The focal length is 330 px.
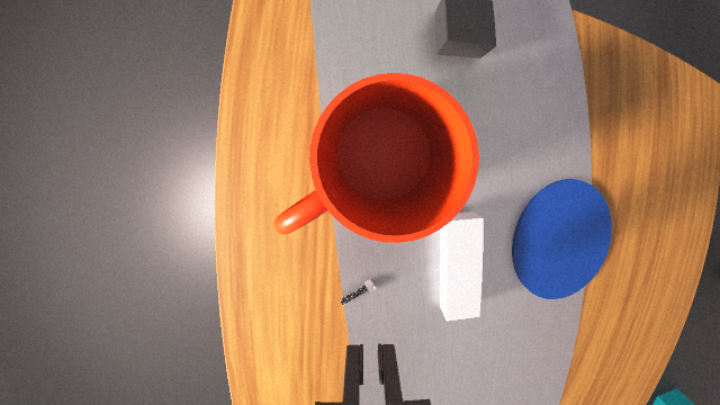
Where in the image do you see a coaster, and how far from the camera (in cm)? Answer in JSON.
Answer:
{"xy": [561, 239], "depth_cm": 22.4}

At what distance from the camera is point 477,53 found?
196mm

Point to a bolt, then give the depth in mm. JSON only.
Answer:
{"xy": [359, 291], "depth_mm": 232}

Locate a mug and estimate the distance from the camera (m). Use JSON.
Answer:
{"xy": [389, 160], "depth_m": 0.217}

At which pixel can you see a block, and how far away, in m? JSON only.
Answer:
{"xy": [461, 267], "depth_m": 0.209}

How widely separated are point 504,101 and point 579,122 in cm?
6.9

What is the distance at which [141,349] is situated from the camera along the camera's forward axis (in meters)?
1.217

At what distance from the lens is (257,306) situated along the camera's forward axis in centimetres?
24.2

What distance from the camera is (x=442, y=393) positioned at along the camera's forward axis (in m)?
0.253

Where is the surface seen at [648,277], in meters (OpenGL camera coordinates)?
(0.289, -0.075, -0.234)

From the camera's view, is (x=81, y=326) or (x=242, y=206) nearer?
(x=242, y=206)

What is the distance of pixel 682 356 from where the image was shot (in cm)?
120.3

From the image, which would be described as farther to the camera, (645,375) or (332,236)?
(645,375)

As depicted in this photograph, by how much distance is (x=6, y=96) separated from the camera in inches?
40.11

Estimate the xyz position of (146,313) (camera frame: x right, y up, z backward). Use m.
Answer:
(-0.938, -0.487, -1.180)

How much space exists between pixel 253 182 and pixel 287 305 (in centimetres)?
9.7

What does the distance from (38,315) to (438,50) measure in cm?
239.7

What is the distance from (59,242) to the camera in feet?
3.749

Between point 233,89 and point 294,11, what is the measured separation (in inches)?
2.81

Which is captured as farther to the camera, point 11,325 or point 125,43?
point 11,325

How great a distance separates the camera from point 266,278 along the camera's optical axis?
0.238 m
